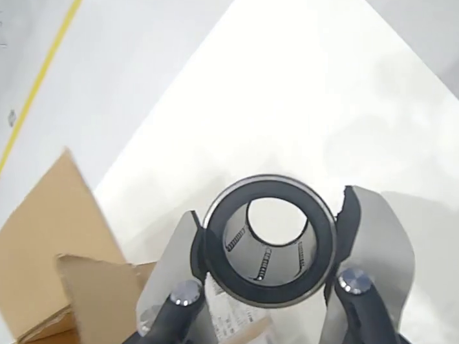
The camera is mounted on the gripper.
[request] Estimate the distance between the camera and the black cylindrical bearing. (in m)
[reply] 0.119
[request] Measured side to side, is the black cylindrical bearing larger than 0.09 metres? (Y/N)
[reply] N.
